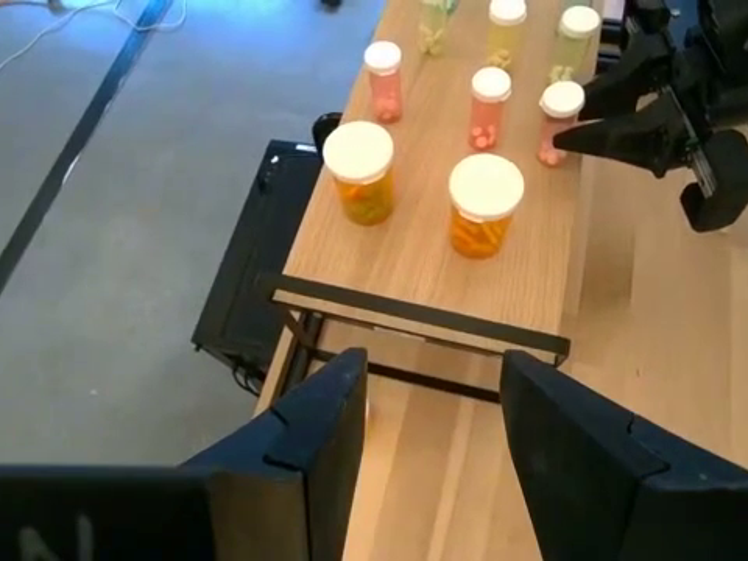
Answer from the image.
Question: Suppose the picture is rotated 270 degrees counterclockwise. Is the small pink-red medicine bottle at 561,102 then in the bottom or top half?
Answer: Bottom.

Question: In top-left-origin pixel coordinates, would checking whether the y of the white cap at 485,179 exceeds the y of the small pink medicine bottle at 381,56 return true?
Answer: Yes.

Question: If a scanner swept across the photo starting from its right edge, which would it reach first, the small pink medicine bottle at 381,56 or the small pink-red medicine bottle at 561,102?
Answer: The small pink-red medicine bottle.

